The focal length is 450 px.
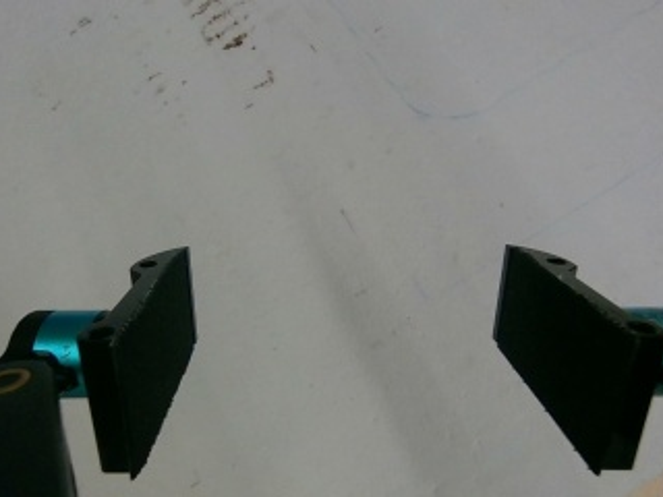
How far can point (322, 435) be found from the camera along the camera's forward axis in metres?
0.223

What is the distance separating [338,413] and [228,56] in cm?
21.1

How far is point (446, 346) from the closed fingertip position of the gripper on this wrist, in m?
0.135

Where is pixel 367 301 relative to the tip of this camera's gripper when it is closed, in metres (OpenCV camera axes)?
(0.018, 0.021, 0.121)

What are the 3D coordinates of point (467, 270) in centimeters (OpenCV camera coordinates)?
(6.8, 1.1, 23.5)

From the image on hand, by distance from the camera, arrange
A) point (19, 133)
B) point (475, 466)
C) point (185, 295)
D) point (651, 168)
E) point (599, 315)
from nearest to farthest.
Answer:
1. point (599, 315)
2. point (185, 295)
3. point (475, 466)
4. point (651, 168)
5. point (19, 133)

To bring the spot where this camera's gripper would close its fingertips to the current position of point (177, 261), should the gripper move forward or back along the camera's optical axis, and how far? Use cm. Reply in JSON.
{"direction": "back", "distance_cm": 1.9}

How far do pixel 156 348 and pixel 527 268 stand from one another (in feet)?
0.245

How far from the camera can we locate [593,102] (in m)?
0.249

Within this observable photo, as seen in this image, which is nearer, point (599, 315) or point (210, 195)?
point (599, 315)

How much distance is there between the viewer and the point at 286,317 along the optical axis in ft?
0.769

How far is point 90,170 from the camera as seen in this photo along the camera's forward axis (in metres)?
0.256

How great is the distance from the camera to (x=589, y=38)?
0.256m

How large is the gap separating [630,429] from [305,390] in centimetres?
17.2

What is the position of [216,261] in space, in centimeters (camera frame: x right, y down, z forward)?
(-6.3, 0.7, 24.2)

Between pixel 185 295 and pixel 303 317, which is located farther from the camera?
pixel 303 317

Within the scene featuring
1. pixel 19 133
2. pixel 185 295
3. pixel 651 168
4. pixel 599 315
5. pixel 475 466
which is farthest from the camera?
pixel 19 133

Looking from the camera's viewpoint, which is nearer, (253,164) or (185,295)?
(185,295)

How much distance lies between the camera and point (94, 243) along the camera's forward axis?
0.814 ft

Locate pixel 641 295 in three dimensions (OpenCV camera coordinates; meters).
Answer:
(0.150, 0.023, 0.229)

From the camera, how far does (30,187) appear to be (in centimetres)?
25.7

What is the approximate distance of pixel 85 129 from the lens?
26.2 cm

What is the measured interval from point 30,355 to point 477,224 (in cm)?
21.2

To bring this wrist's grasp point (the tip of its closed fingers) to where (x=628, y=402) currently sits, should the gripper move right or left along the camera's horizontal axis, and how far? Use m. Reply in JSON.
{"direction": "right", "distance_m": 0.044}

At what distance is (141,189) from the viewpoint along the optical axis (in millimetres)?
252

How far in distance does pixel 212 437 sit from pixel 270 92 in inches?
7.57

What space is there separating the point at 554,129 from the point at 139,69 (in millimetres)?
241
